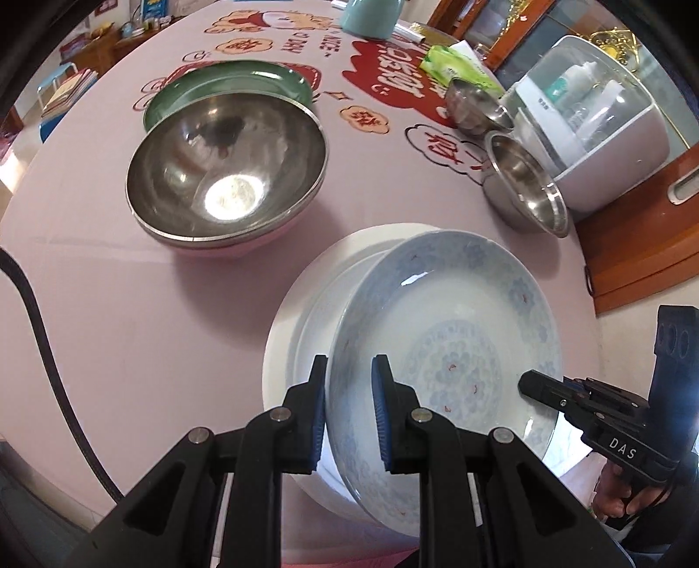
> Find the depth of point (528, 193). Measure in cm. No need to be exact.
29 centimeters.
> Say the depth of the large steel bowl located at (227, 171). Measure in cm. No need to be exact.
15 centimeters.
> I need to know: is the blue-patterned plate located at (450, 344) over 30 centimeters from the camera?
No.
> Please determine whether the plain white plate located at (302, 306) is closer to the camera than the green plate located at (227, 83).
Yes.
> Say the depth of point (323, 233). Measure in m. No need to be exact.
0.20 meters.
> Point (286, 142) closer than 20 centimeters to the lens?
Yes.
